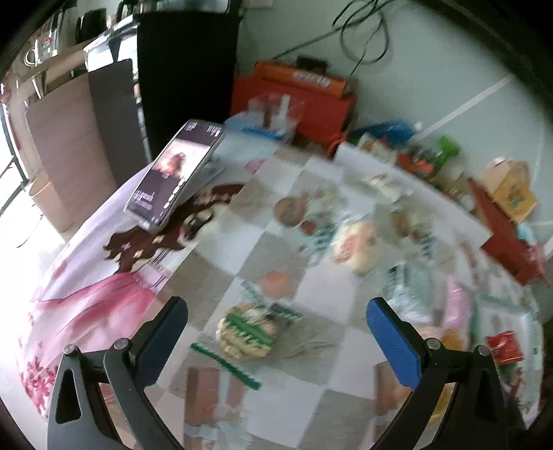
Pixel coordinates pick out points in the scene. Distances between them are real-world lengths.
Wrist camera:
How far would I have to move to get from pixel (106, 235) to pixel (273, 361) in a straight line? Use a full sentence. Pixel (273, 361) lies at a distance from pixel (106, 235) of about 9.6 in.
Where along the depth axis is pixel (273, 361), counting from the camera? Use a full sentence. From where the picture was taken, pixel (273, 361) is about 6.5 in away.
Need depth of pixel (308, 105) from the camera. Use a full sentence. Pixel (308, 105) appears at a camera distance of 16.7 in.
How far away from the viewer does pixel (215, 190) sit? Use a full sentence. Pixel (215, 190) sits 11.0 in from the camera.
